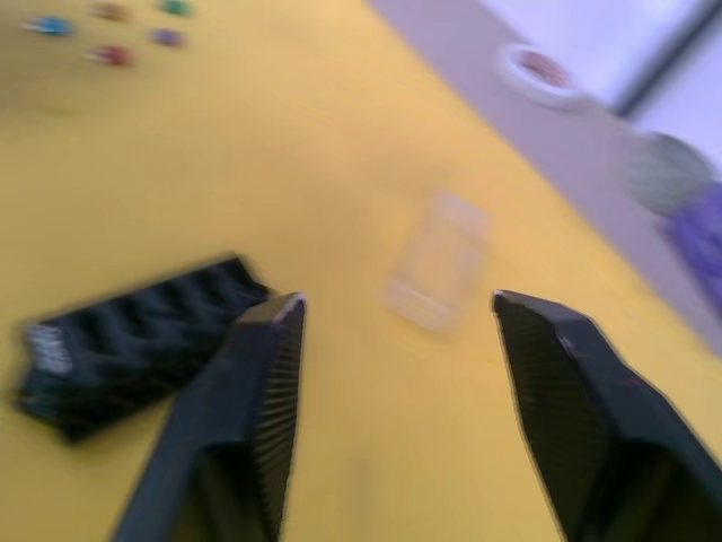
(1) distance camera the spot at pixel (94, 444)
Solution: about 16.2 cm
(2) Depth reading at the spot at pixel (568, 92)?
Solution: about 53.5 cm
(3) I want the depth gap: how far behind the spot at pixel (513, 335) is the spot at pixel (155, 288)?
Solution: about 9.1 cm
(4) Let me know the depth of the spot at pixel (71, 436).
Solution: about 15.9 cm
(5) Check if the spot at pixel (632, 61) is closer to camera than the spot at pixel (289, 379). (Y/N)
Solution: N
(6) In three-dimensional space, how far apart are the spot at pixel (155, 288) and the spot at pixel (289, 379)?
Solution: about 13.0 cm
(7) I'm wondering how far the spot at pixel (71, 436) is from the spot at pixel (513, 335).
Solution: about 16.0 cm
